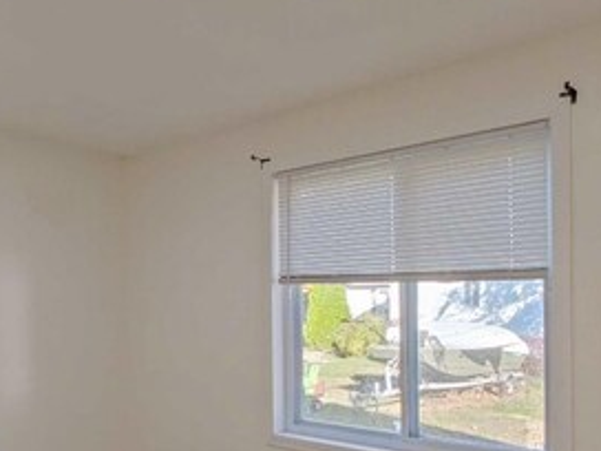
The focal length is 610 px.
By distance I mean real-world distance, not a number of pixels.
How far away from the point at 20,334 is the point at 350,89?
204cm

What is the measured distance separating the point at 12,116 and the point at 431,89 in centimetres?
193

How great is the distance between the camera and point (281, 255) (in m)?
2.89

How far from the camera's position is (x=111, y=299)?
11.6 ft

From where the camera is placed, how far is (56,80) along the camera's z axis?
2519 mm

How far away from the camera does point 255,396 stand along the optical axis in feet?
9.40

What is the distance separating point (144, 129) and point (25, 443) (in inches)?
66.9

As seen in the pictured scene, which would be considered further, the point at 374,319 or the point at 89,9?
the point at 374,319

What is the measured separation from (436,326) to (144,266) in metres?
1.83

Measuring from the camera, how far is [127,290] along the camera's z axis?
11.8 ft

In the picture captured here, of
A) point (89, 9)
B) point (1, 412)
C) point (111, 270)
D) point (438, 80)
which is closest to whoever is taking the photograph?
point (89, 9)

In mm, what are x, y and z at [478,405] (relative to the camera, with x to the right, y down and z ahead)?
(685, 695, 2227)

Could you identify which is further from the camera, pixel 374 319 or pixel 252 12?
pixel 374 319

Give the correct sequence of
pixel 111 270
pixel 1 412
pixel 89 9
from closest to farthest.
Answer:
pixel 89 9 < pixel 1 412 < pixel 111 270

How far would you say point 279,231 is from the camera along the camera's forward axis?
290 centimetres

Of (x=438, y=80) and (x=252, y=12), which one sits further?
(x=438, y=80)

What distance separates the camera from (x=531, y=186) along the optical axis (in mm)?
2122

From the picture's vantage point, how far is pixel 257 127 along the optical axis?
3023mm

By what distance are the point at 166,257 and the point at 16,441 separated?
3.92ft

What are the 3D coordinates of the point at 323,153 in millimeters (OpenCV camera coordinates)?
(109, -299, 2719)

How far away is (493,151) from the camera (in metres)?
2.23

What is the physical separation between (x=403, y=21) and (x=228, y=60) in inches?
26.3

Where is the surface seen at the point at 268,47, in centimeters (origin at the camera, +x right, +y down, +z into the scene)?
(-10, -60, 221)
